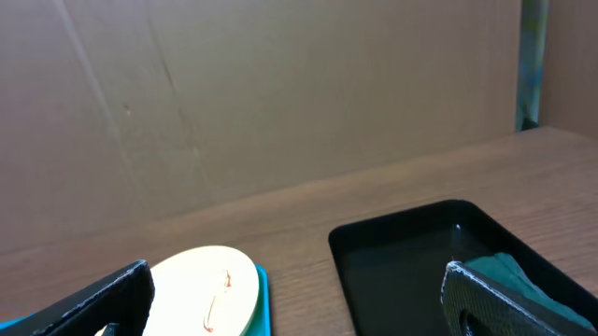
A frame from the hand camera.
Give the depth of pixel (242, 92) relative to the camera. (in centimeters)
Its depth is about 58.1 centimeters.

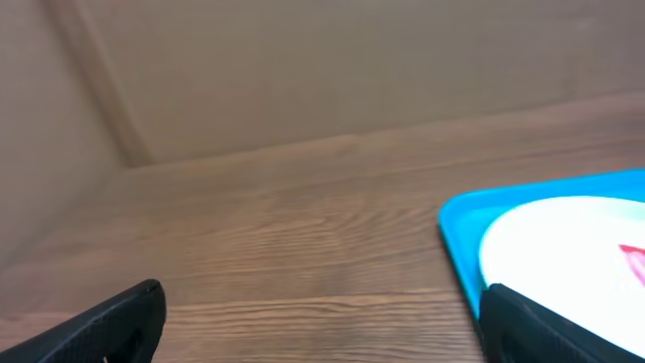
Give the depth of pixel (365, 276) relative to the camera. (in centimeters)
Its depth is about 31.3 centimeters.

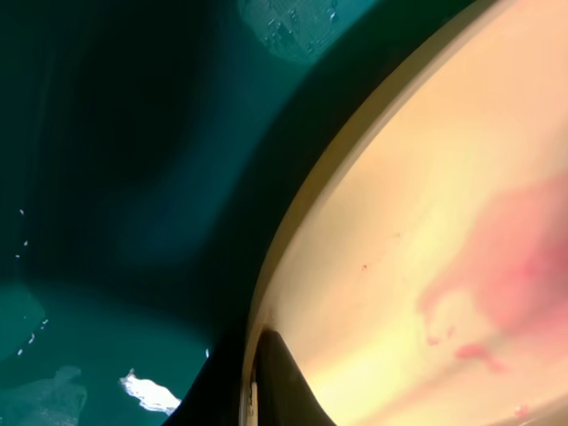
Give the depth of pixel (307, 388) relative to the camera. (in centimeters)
Its depth is about 6.6 centimeters.

